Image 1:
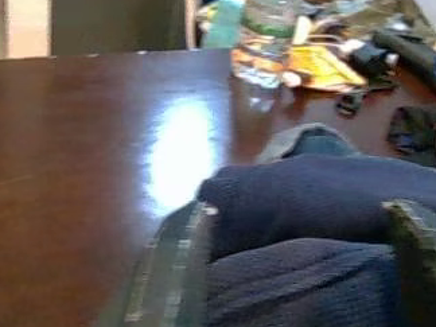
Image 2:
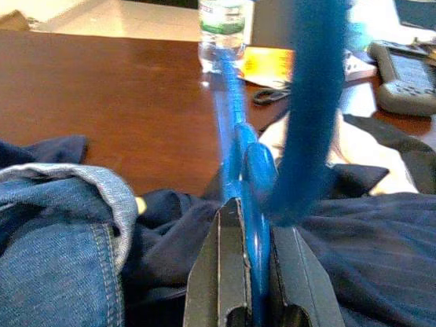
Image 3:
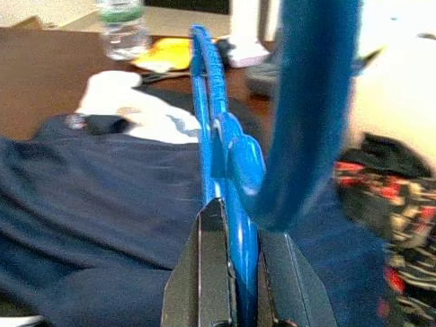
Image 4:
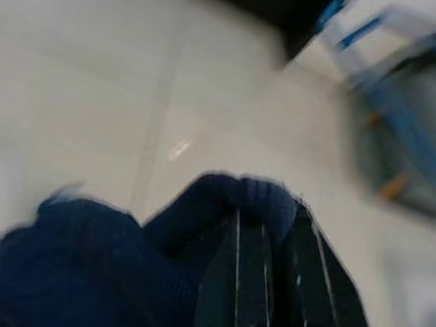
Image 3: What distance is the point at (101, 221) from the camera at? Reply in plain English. 26.8 cm or so.
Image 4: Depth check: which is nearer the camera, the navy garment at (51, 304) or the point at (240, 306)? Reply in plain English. It looks like the point at (240, 306) is nearer.
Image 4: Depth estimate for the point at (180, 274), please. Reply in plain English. Its depth is about 10.9 cm.
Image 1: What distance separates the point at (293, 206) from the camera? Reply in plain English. It's 14.0 cm away.
